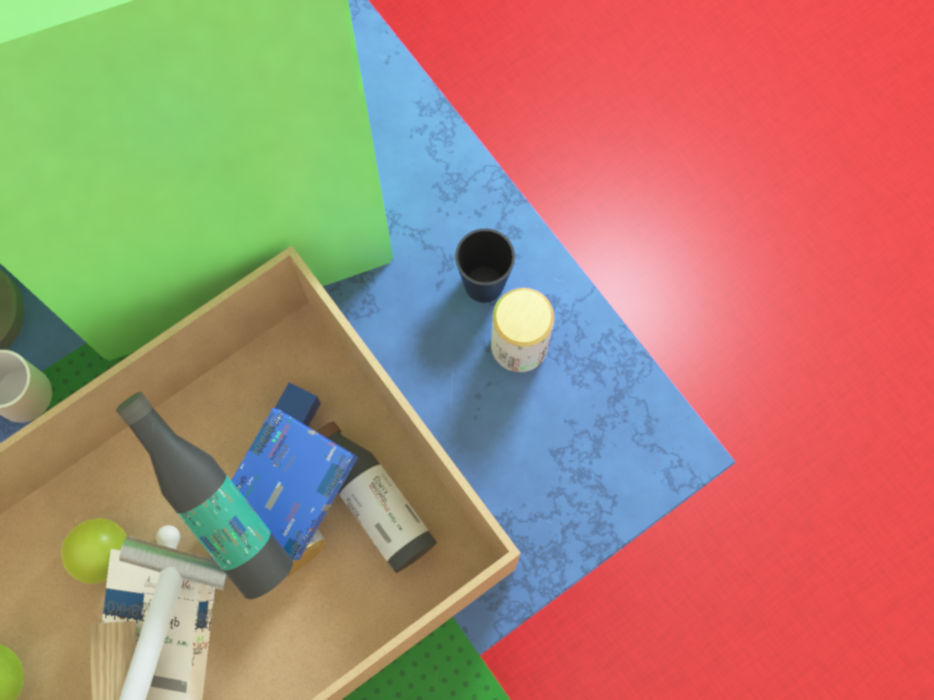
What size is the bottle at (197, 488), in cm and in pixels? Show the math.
True span ≈ 23.6 cm
Edge pixels: (126, 398), (274, 587)
Apparent span = √((274 − 126)² + (587 − 398)²) = 240 px
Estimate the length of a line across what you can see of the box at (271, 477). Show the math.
True span ≈ 10.6 cm
Edge pixels: (242, 460), (327, 509)
Apparent span = √((327 − 242)² + (509 − 460)²) = 98 px
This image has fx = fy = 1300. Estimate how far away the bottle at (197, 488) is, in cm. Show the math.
Distance from the camera = focal length × true span / apparent span = 1300 × 23.6 / 240 = 127.8 cm
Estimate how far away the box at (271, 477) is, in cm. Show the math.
Distance from the camera = focal length × true span / apparent span = 1300 × 10.6 / 98 = 140.6 cm
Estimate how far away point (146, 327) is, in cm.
144.8
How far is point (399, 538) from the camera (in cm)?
139.6
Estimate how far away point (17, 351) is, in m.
1.512
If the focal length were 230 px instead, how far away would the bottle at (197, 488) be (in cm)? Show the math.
Distance from the camera = focal length × true span / apparent span = 230 × 23.6 / 240 = 22.6 cm
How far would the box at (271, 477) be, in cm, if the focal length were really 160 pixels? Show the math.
Distance from the camera = focal length × true span / apparent span = 160 × 10.6 / 98 = 17.3 cm
